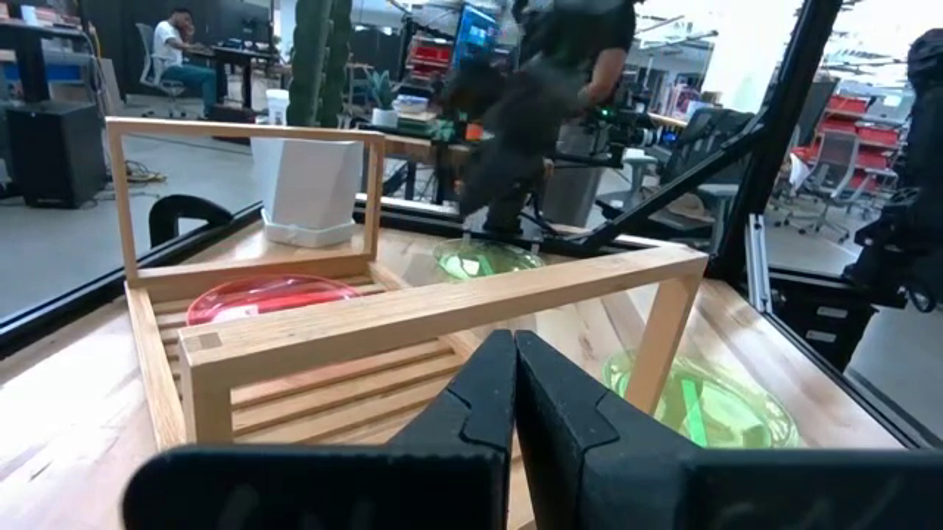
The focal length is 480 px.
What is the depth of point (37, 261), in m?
2.323
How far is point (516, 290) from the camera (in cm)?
19.2
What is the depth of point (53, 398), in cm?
32.3
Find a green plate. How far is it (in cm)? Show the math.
Position in the image: (473, 258)
Edges: (436, 259), (541, 259)
Size in the image = 541 - 436 = 105 px
True size ≈ 16.0 cm
Distance = focal length × true size / size in the image = 480 × 16.0 / 105 = 73.1 cm
